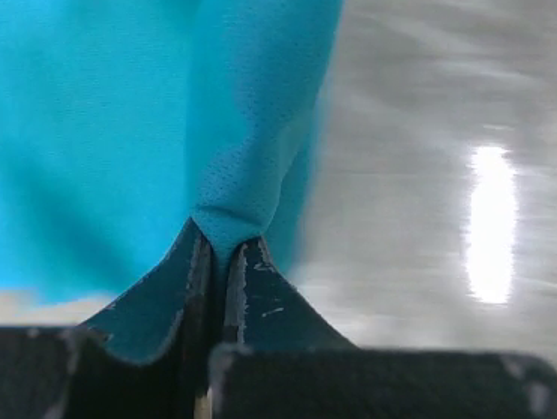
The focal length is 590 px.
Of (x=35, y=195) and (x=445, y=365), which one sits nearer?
(x=445, y=365)

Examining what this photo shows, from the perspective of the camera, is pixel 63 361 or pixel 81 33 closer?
pixel 63 361

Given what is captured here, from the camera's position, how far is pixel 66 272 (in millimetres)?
224

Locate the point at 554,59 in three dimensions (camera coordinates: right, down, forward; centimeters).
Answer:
(9.1, -5.0, 19.3)

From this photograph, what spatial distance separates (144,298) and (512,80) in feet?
0.505

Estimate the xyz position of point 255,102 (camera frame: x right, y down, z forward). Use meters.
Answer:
(-0.005, -0.026, 0.139)

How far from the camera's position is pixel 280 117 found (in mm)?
141

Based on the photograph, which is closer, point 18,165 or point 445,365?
point 445,365

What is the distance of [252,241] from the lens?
12.7cm

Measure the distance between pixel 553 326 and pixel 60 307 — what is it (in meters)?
0.181

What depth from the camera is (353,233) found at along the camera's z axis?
213 millimetres

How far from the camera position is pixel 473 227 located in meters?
0.208

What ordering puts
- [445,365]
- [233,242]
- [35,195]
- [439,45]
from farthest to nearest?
[35,195], [439,45], [233,242], [445,365]

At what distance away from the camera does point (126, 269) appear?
220 mm

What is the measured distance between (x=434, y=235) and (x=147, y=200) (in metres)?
0.104

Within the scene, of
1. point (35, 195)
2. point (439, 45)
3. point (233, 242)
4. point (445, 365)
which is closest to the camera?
point (445, 365)

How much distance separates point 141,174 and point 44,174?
0.123 ft

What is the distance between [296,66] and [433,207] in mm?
89

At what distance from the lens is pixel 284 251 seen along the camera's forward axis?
0.217 meters

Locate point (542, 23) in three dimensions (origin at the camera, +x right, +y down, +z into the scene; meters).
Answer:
(0.087, -0.061, 0.191)

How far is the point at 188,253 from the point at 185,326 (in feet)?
0.112

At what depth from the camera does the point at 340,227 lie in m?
0.213

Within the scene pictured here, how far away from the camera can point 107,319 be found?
0.084m
